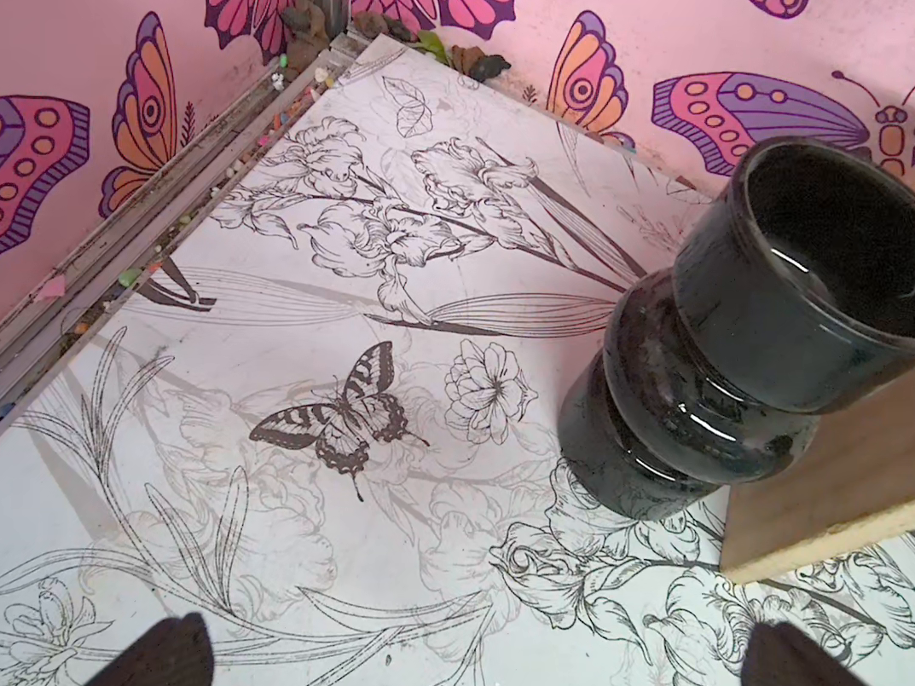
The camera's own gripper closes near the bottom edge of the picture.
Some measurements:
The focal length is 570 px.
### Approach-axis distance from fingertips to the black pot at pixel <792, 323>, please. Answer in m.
The black pot at pixel <792, 323>: 0.103 m.

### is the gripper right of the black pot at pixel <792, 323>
No

